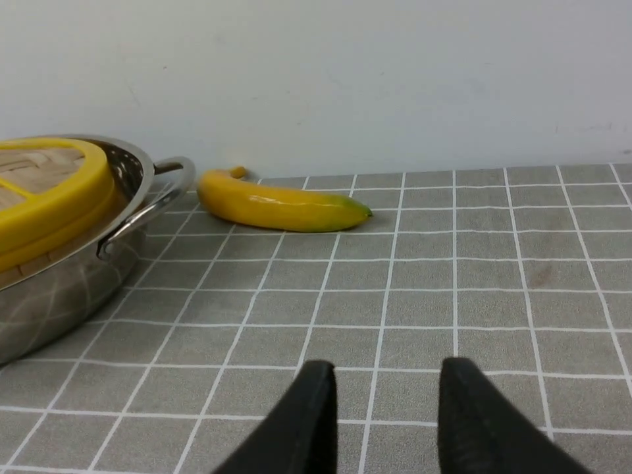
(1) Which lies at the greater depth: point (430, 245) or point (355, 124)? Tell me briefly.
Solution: Point (355, 124) lies farther out.
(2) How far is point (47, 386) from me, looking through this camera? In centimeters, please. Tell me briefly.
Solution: That's 38.3 cm.
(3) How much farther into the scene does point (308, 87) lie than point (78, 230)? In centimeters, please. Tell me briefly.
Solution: Point (308, 87) is 12.8 cm farther back.
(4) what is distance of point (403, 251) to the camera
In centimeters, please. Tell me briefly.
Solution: Close to 45.2 cm.
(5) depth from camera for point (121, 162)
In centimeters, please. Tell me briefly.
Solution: Its depth is about 49.3 cm.
